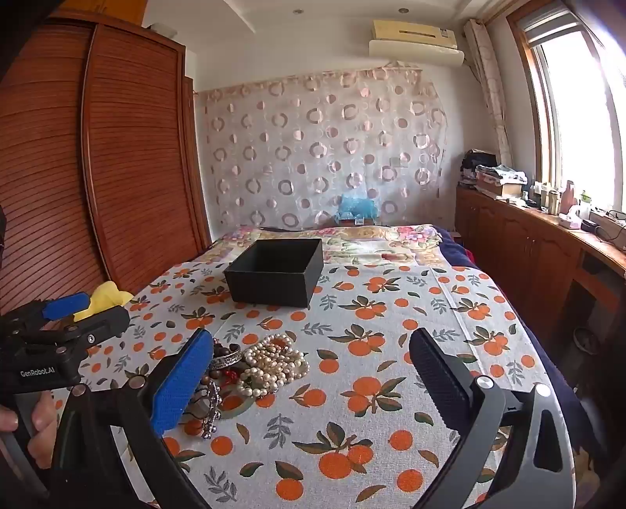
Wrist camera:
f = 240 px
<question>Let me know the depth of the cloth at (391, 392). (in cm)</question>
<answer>about 20.2 centimetres</answer>
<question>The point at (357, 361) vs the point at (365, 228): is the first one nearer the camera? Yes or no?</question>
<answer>yes</answer>
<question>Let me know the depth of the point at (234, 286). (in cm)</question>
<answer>about 35.4 centimetres</answer>
